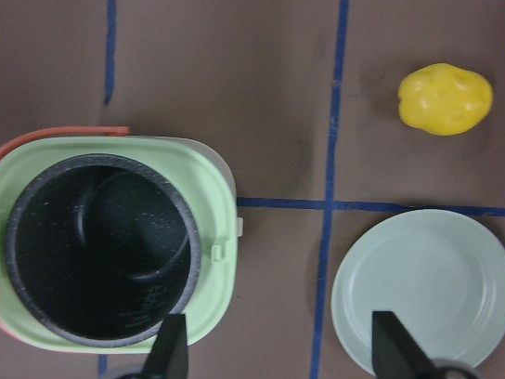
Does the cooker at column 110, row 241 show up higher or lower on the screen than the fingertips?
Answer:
higher
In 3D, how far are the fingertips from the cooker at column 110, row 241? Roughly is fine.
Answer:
11 inches
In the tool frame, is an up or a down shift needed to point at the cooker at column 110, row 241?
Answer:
down
